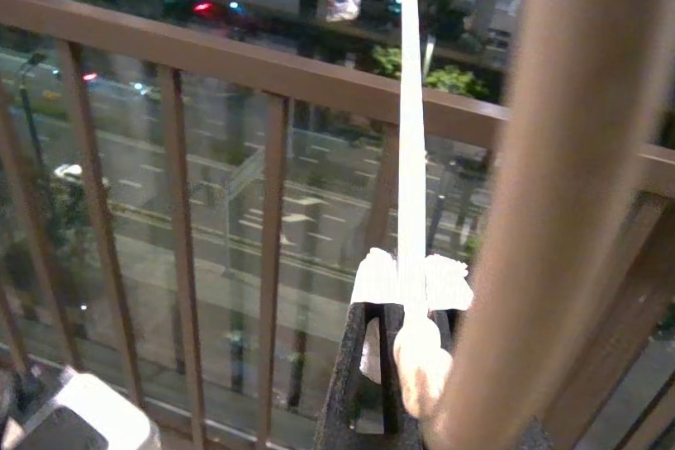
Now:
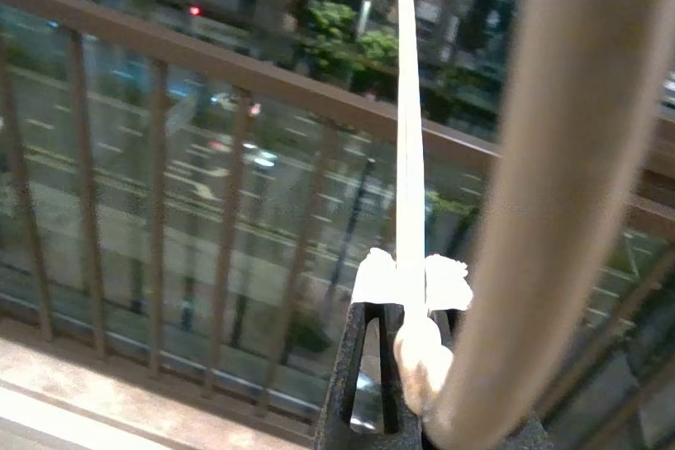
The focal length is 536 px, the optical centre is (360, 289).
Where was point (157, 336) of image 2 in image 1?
[198, 407]
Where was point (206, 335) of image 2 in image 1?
[254, 406]
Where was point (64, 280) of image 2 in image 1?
[95, 344]
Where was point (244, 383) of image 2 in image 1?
out of view
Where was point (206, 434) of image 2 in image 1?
out of view
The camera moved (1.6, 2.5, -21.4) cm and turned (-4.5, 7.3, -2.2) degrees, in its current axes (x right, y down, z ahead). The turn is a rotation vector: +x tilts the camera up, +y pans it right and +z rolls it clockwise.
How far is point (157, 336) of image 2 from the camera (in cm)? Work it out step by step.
In image 1: (198, 407)
Lens distortion: small
Without the rotation = (198, 407) rotated by (4.5, -7.3, 2.2) degrees = (119, 360)
Shift in x = 119 - 157 = -38 px
Pixels from centre = 119 - 360 = -241 px
Depth = (focal length * move right - pixels from centre * move ahead) / shift = (536 * 1.6 - (-241) * (-21.4)) / (-38) = (857.6 - 5157.4) / (-38) = -4299.8 / (-38) = 113.2 cm
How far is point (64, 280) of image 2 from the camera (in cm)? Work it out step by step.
In image 1: (95, 344)
Lens distortion: small
Without the rotation = (95, 344) rotated by (4.5, -7.3, 2.2) degrees = (4, 292)
Shift in x = 4 - 64 = -60 px
Pixels from centre = 4 - 360 = -356 px
Depth = (focal length * move right - pixels from centre * move ahead) / shift = (536 * 1.6 - (-356) * (-21.4)) / (-60) = (857.6 - 7618.4) / (-60) = -6760.8 / (-60) = 112.7 cm
